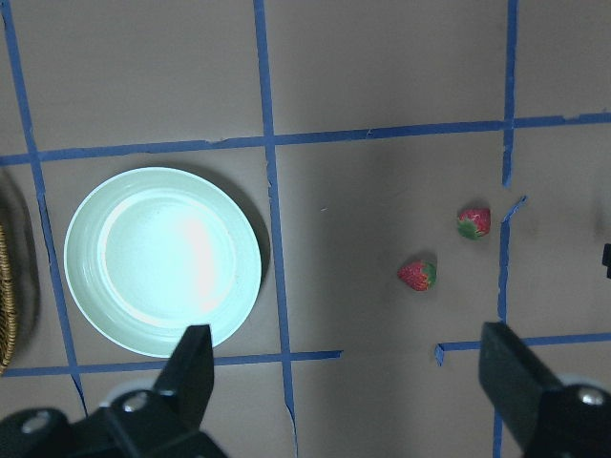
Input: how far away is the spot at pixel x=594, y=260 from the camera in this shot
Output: about 47.6 cm
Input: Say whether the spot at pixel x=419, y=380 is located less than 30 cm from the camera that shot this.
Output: no
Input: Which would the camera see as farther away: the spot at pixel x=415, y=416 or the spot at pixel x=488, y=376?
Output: the spot at pixel x=415, y=416
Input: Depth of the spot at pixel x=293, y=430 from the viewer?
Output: about 51.9 cm
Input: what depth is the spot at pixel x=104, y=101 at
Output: about 43.6 cm
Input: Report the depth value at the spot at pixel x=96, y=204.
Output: about 44.2 cm
